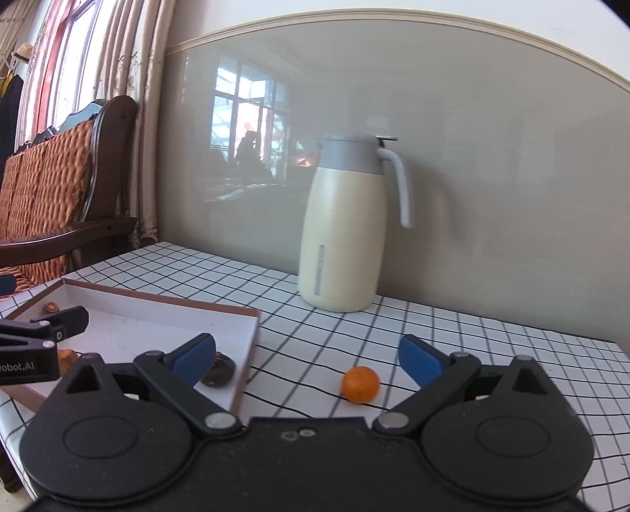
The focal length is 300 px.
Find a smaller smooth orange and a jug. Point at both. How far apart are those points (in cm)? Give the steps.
Smaller smooth orange: at (359, 384), depth: about 26.7 cm
Jug: at (346, 208), depth: about 41.2 cm
Gap in the image plane: about 19.8 cm
Depth gap = 41.2 - 26.7 = 14.5 cm
Distance = sqrt(gap in the image plane^2 + depth gap^2) = sqrt(19.8^2 + 14.5^2) = 24.5 cm
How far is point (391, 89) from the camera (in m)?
0.455
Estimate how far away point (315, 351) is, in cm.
36.1
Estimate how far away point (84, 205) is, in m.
0.577
